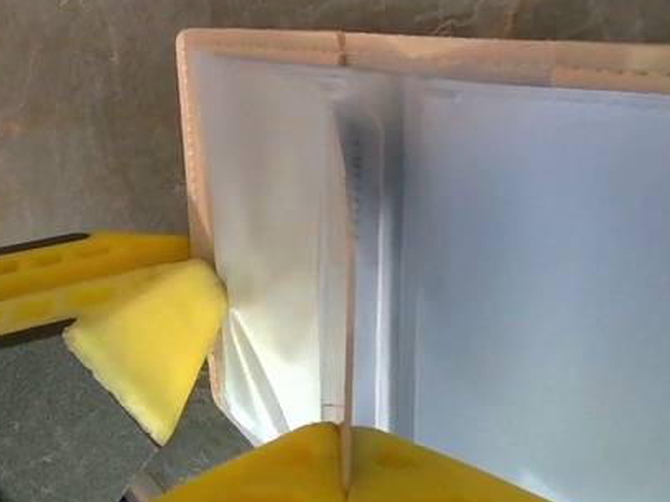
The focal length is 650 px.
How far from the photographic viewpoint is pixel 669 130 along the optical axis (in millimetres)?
74

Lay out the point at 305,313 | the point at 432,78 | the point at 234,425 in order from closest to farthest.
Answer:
the point at 432,78 < the point at 305,313 < the point at 234,425

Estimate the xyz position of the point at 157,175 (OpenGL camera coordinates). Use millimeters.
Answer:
(-56, 24, -203)

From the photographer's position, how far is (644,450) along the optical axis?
8.4cm

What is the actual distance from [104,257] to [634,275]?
132 millimetres

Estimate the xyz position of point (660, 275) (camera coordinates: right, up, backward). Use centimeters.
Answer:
(4.0, -0.3, -7.8)

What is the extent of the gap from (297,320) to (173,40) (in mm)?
93

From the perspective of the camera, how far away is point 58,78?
10.43 inches

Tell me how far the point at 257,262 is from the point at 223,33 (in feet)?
0.191

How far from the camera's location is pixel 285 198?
13.4 centimetres

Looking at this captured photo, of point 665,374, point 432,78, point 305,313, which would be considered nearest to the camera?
point 665,374

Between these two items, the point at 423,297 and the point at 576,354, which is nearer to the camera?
the point at 576,354

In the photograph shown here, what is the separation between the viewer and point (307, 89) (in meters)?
0.122

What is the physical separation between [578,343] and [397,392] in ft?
0.139

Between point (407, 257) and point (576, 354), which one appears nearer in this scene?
point (576, 354)

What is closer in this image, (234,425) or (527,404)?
(527,404)

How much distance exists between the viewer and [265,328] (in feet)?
0.489

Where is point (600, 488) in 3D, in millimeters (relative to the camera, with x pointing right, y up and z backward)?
(37, -33, -90)

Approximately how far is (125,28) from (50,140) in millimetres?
107

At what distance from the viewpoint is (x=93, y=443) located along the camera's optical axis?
0.139 meters

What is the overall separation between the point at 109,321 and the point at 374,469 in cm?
7.8

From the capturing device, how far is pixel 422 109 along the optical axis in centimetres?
10.5

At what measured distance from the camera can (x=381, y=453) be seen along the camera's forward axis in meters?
0.083
